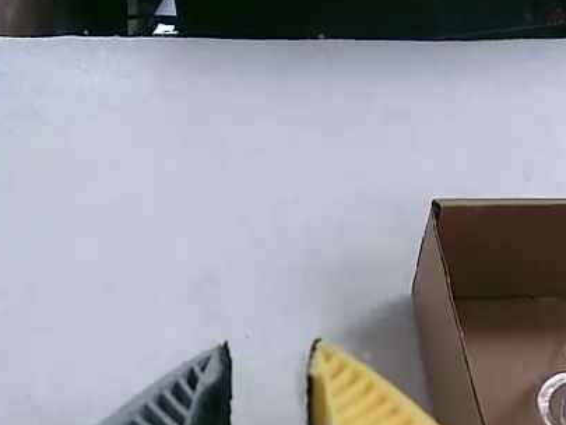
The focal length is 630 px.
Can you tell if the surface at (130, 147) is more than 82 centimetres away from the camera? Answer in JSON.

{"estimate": false}

